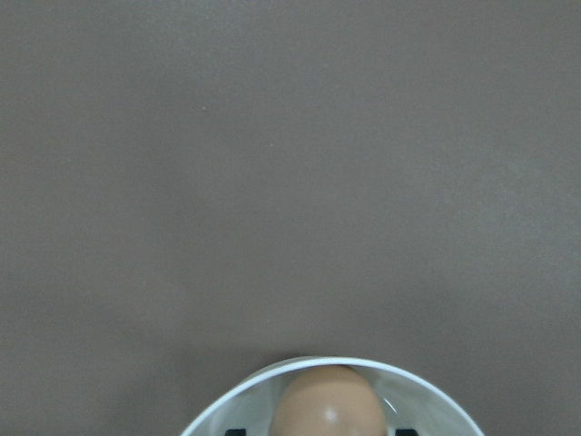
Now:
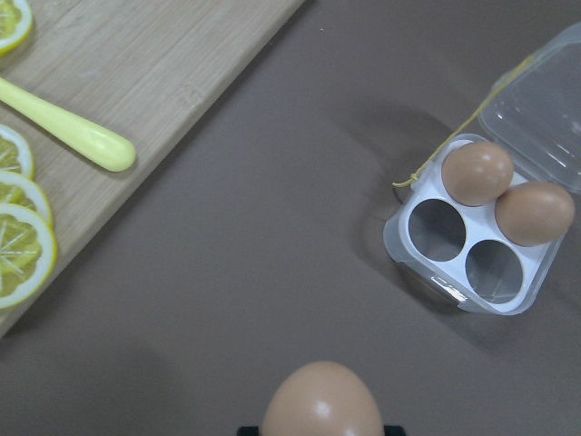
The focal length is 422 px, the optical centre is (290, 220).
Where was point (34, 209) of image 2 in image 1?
out of view
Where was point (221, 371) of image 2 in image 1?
out of view
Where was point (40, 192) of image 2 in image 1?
out of view
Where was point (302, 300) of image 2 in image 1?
out of view
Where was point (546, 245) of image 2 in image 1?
out of view
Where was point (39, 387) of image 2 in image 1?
out of view
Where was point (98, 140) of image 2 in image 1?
out of view
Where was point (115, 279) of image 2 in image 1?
out of view
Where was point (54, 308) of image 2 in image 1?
out of view
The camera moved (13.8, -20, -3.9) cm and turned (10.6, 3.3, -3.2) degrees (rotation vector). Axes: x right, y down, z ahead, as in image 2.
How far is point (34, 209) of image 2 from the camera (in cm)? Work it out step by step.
In image 1: out of view, so can't triangulate
Estimated depth ≈ 24.3 cm
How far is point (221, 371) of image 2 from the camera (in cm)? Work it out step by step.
In image 1: out of view, so can't triangulate
Estimated depth ≈ 26.4 cm
